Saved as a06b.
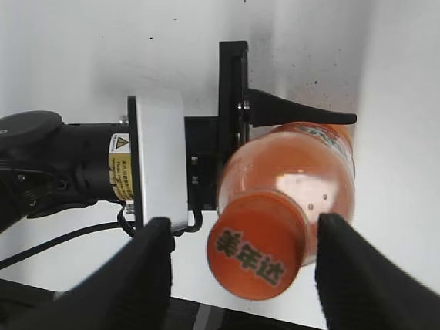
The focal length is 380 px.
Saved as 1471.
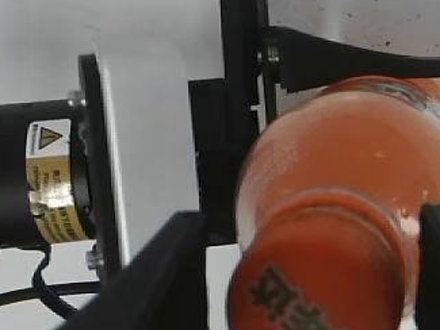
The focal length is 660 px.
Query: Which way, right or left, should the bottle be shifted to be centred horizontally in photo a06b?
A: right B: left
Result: B: left
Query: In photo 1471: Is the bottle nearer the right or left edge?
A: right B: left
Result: A: right
